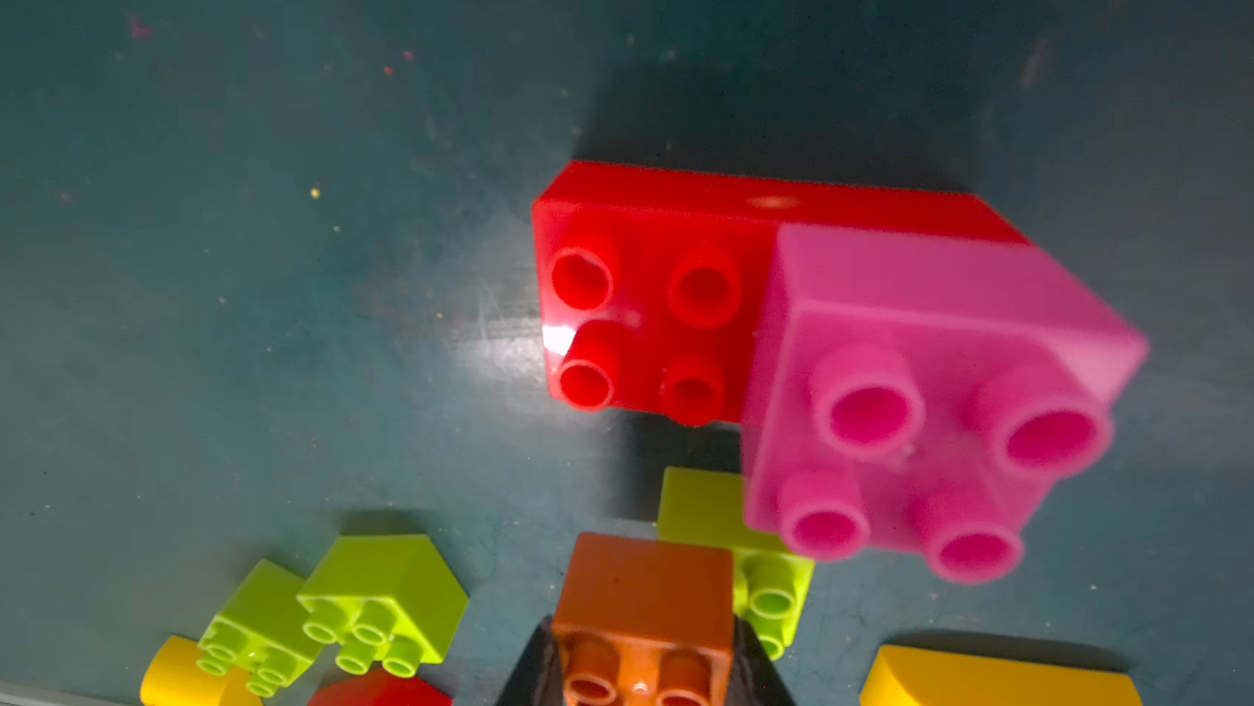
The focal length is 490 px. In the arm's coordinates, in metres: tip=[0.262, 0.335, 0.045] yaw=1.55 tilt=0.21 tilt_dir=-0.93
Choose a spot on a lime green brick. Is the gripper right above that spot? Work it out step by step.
Lime green brick: pixel (700, 507)
Where the gripper would land: (628, 654)
Gap right in the image ≈ 0.012 m
Gap up in the image ≈ 0.017 m
Image right, in the arm's axes = (cos(yaw), sin(yaw)) = (cos(1.55), sin(1.55)) = (0.021, 1.000)
Image up, in the arm's axes = (-sin(yaw), cos(yaw)) = (-1.000, 0.021)
Move = gap right × image right + gap up × image up = 0.012 × (0.021, 1.000) + 0.017 × (-1.000, 0.021) = (-0.017, 0.012) m
New position = tip + move = (0.262, 0.335) + (-0.017, 0.012) = (0.245, 0.347) m
Distance to move = √((-0.017)² + 0.012²) = 0.021 m
Lined up (within 0.02 m)? 0.021 ≥ 0.02, so no
